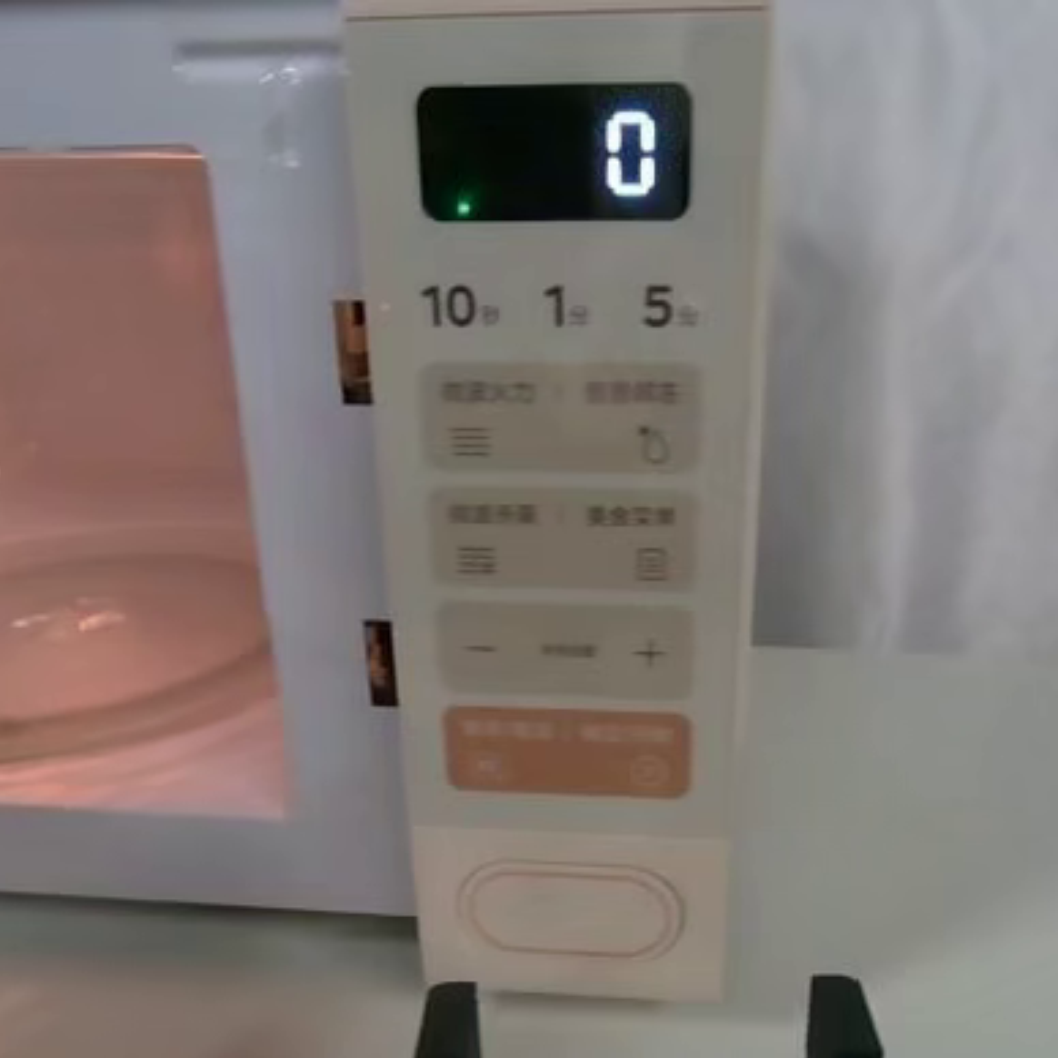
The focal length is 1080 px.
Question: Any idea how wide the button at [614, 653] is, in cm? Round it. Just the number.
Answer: 2

